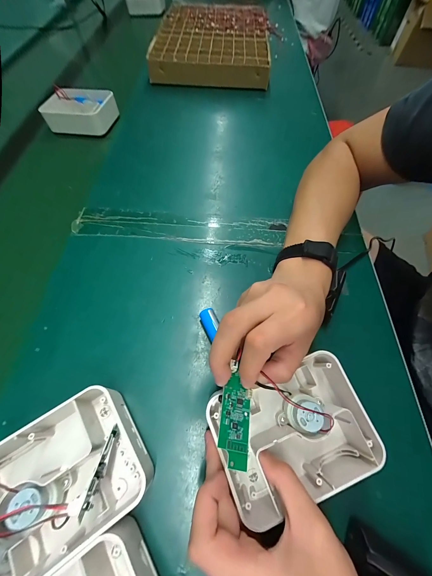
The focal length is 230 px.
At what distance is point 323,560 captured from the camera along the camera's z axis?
144mm

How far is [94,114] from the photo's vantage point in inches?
17.50

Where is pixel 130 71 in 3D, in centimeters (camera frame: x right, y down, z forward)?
(-37.6, -95.3, 102.2)

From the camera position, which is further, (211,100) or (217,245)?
(211,100)

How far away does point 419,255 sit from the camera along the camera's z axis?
1.25 meters

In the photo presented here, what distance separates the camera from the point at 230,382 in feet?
0.60

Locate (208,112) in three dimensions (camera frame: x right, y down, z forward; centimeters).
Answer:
(-1.6, -37.9, 50.2)

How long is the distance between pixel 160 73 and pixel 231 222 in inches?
18.28

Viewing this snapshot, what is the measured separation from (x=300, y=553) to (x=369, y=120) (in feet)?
1.42

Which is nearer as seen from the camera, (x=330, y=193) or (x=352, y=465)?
(x=352, y=465)

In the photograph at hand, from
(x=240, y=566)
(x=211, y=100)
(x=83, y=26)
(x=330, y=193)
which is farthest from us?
(x=83, y=26)

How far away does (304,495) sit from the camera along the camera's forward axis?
170mm

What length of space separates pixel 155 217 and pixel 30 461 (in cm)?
31.7

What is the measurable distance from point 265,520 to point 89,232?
38.4cm

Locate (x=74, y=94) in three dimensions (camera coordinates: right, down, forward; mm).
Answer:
(-300, -409, 492)

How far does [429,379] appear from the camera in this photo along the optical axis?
1.100ft

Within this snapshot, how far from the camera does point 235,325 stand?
0.17 metres

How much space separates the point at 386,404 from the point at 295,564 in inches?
8.41

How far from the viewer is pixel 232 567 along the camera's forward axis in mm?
134

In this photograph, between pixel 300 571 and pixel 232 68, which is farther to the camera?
pixel 232 68

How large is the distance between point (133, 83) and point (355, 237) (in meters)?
1.26

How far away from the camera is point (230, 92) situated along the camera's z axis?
0.55m

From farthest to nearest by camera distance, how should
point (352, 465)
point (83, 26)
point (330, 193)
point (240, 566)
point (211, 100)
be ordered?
point (83, 26) > point (211, 100) > point (330, 193) > point (352, 465) > point (240, 566)
